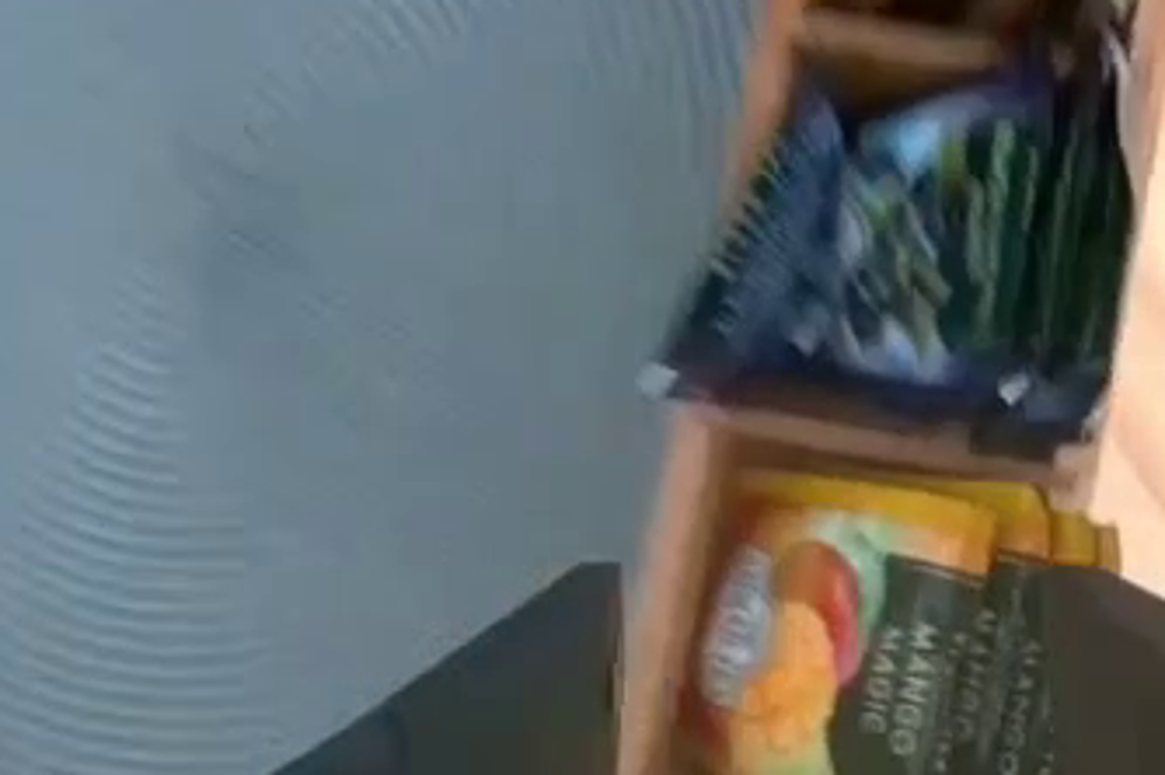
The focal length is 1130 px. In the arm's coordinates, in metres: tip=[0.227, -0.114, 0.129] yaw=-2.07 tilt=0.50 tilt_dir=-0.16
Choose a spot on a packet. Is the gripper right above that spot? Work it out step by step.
Packet: at (852, 574)
Spot straight below the gripper: (891, 580)
Gap right in the picture ≈ -0.007 m
Gap up in the picture ≈ 0.002 m
Picture right, in the arm's axes = (cos(yaw), sin(yaw)) = (cos(-2.07), sin(-2.07)) = (-0.479, -0.878)
Picture up, in the arm's axes = (-sin(yaw), cos(yaw)) = (0.878, -0.479)
Move = gap right × picture right + gap up × picture up = -0.007 × (-0.479, -0.878) + 0.002 × (0.878, -0.479) = (0.005, 0.005) m
New position = tip + move = (0.227, -0.114) + (0.005, 0.005) = (0.232, -0.109) m
Length of the move = √(0.005² + 0.005²) = 0.007 m
Lined up (within 0.02 m)? 0.007 < 0.02, so yes
